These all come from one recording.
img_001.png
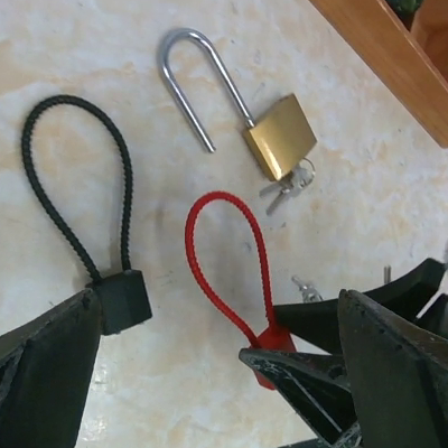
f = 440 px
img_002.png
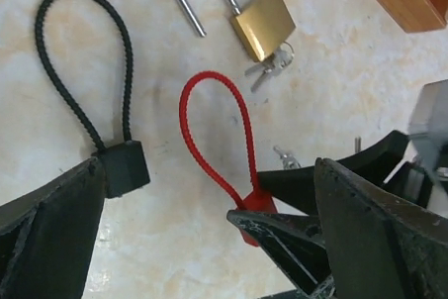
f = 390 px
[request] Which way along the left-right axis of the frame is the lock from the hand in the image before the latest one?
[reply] left
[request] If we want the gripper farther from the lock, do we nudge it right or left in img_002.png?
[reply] right
